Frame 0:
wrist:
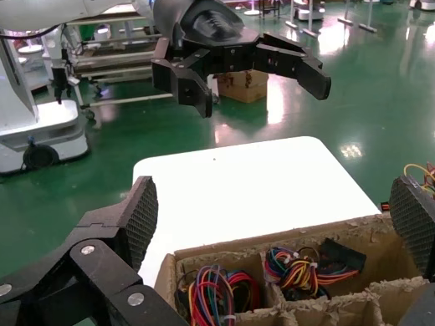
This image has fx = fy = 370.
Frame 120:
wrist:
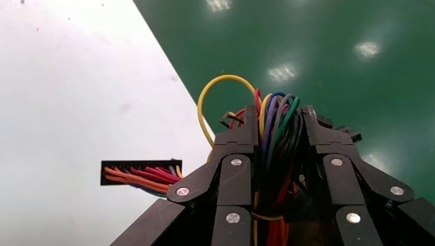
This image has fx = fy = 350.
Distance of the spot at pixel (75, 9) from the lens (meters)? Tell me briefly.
Around 0.71 m.

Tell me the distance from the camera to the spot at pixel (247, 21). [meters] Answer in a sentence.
It's about 2.02 m away.

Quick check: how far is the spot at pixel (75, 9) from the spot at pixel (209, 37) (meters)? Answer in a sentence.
That's roughly 1.22 m.

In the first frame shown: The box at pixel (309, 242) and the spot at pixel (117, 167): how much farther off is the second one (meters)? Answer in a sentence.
Depth difference is 1.98 m.

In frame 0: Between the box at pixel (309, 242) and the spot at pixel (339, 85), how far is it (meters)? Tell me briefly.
About 3.16 m apart.

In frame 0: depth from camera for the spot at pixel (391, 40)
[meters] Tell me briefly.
About 4.35 m.

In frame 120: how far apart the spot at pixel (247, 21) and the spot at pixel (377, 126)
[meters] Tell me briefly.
About 0.94 m, straight-line.

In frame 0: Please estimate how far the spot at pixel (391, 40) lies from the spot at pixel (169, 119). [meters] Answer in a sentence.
It's about 3.13 m.

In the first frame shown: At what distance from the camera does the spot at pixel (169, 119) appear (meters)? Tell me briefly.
About 2.92 m from the camera.

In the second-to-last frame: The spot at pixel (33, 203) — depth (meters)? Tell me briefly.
2.15 m, roughly.

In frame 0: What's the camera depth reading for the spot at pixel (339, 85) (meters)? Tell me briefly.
Estimated at 3.30 m.

